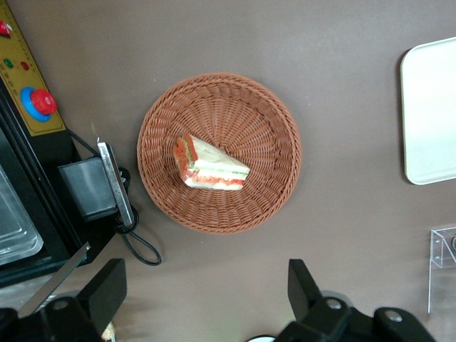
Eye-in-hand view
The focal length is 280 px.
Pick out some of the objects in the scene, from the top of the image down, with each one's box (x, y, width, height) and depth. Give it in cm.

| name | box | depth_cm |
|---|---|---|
| white tray | [401, 38, 55, 147] | 50.7 |
| brown wicker basket | [138, 73, 163, 161] | 51.3 |
| sandwich | [173, 133, 77, 57] | 42.8 |
| clear plastic container | [0, 165, 43, 100] | 47.4 |

